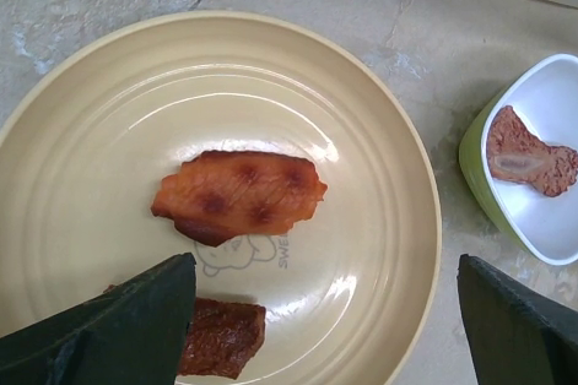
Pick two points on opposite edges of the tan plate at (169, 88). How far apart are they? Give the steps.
Real size ~ 19.6 cm
Opposite edges: (29, 94), (396, 371)
Apparent size = sqrt((396 - 29)**2 + (371 - 94)**2) = 460 px
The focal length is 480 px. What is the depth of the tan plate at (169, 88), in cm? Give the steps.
Depth = focal length * real size / apparent size = 480 * 19.6 / 460 = 20.5 cm
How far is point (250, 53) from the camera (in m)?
0.228
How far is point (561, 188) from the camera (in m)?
0.293
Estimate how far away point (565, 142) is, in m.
0.300
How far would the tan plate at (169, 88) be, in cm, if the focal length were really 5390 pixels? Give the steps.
Depth = focal length * real size / apparent size = 5390 * 19.6 / 460 = 229.7 cm
